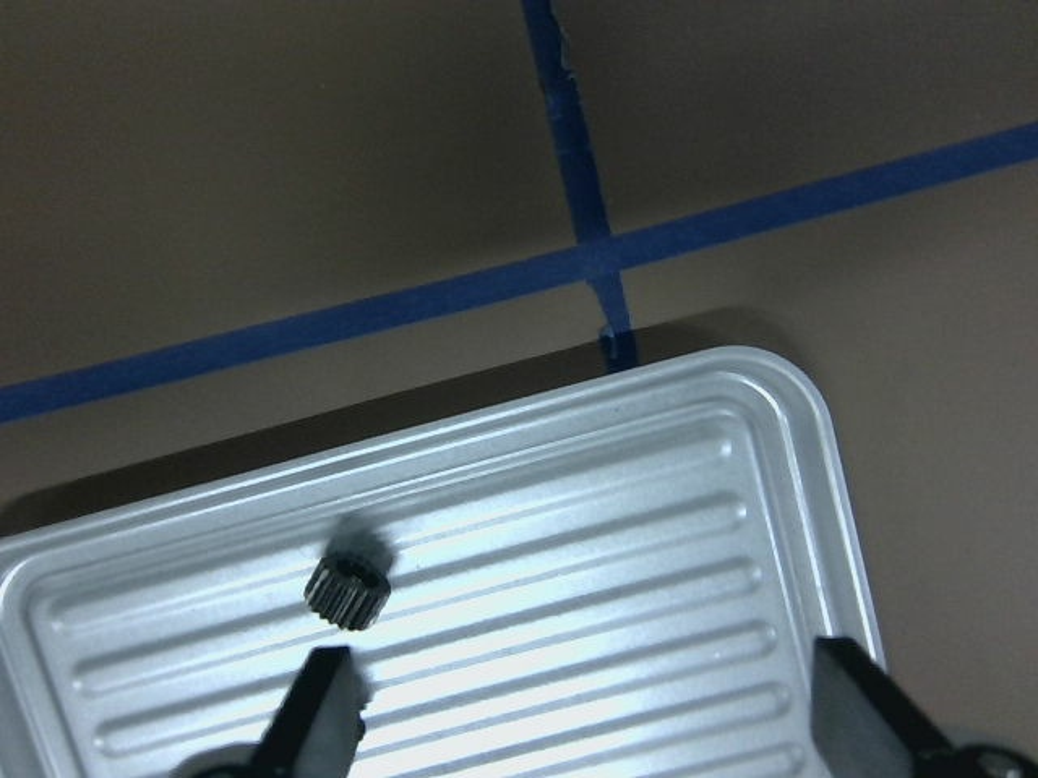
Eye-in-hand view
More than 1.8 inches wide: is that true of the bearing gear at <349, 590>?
no
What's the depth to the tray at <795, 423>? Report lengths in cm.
21.3 centimeters
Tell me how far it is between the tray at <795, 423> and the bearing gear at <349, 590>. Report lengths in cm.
13.4 centimeters
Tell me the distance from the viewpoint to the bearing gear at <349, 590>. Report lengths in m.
0.210 meters
